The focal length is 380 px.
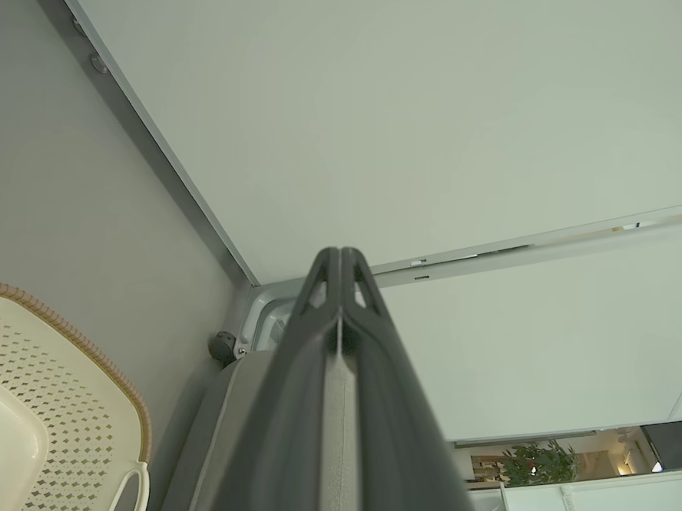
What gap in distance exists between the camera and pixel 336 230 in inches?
31.94

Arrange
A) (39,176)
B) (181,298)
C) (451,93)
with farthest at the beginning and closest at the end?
(181,298) > (451,93) > (39,176)

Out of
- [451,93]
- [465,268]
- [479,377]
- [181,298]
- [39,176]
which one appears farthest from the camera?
[479,377]

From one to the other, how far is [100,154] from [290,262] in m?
0.437

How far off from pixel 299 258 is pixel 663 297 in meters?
0.875

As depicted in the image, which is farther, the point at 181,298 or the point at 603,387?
the point at 603,387

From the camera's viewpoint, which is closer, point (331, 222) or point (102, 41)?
point (102, 41)

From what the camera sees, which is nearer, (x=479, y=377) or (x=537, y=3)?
(x=537, y=3)

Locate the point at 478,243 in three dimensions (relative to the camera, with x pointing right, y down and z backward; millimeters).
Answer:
(297, -26, -824)

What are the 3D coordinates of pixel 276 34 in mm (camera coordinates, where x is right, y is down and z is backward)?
(-98, -341, -558)

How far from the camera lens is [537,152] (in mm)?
677

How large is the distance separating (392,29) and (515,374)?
1.011 metres

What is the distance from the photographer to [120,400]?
1.435 feet

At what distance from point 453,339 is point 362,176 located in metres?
0.565

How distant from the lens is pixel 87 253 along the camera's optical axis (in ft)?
1.870

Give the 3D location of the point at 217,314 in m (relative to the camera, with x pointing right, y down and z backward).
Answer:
(-0.286, 0.139, -0.874)

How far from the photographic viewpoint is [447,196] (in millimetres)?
746

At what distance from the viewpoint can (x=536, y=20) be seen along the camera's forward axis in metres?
0.536

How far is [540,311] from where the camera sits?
95.7 centimetres

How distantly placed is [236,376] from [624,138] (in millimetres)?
830

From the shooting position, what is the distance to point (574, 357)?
1.075m

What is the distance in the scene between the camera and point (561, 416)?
1300mm

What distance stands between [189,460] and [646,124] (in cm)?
96.4
